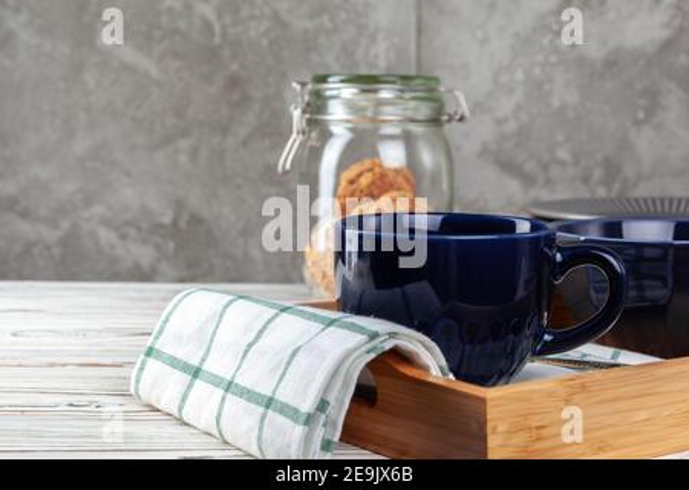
Measured from the camera, the farther of the glass jar at pixel x=368, y=152 and the mug handle at pixel x=604, y=313 is the glass jar.
From the lens, the folded cloth at pixel x=267, y=368 is about 82.7 cm away.
Seen from the camera, point x=588, y=86 lies further off than the blue ceramic mug at pixel x=470, y=284 by about 78.6 cm.
